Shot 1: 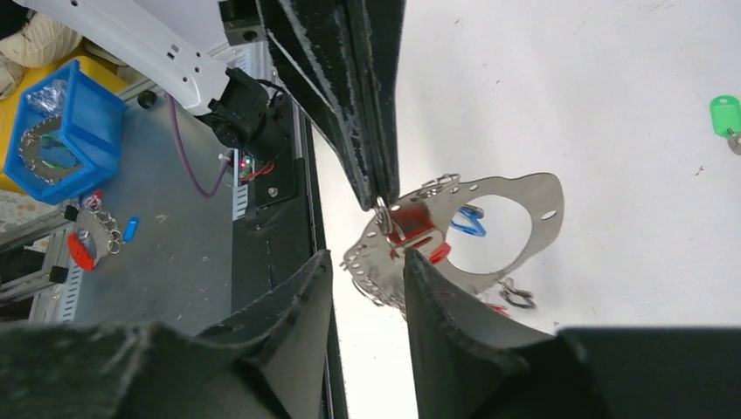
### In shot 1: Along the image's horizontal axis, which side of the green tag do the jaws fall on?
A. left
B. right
A

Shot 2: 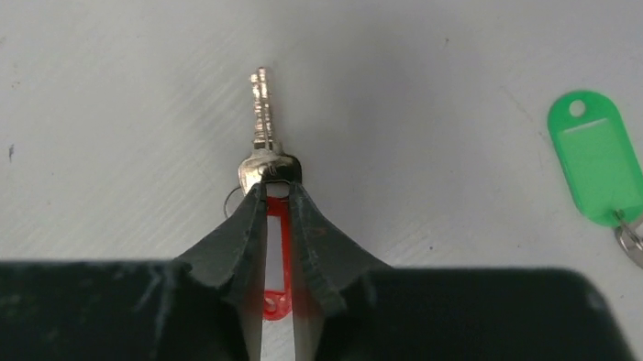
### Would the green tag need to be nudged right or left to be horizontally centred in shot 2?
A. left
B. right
A

